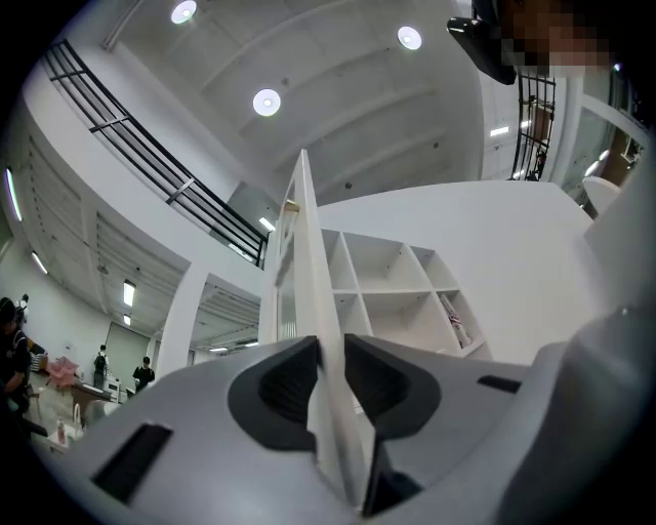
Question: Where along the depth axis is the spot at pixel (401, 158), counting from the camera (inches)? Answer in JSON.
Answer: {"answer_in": 153.9}

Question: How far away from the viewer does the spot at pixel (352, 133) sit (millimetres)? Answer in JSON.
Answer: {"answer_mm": 3390}

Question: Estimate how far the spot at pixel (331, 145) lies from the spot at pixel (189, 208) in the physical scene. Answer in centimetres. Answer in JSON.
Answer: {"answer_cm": 370.1}

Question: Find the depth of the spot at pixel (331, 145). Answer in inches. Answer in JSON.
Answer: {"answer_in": 140.8}

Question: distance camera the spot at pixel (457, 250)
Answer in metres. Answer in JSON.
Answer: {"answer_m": 0.904}

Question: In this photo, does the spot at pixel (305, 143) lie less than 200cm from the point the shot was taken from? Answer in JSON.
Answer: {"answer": false}

